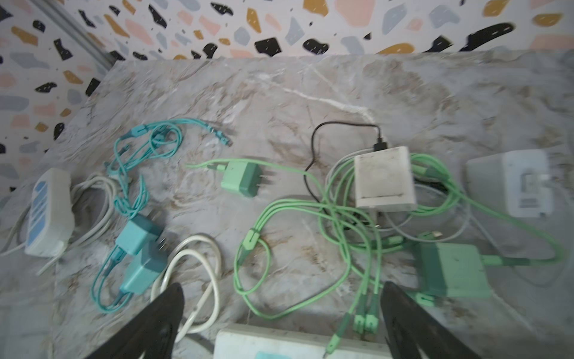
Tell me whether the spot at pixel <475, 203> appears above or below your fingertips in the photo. above
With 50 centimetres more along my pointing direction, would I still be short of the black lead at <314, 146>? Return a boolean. false
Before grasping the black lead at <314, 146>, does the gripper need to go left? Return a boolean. false
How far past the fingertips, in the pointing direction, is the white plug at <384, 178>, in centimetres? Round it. 12 centimetres
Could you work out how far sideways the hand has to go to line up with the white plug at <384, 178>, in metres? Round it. 0.10 metres to the right
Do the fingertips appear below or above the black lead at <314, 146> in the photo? below
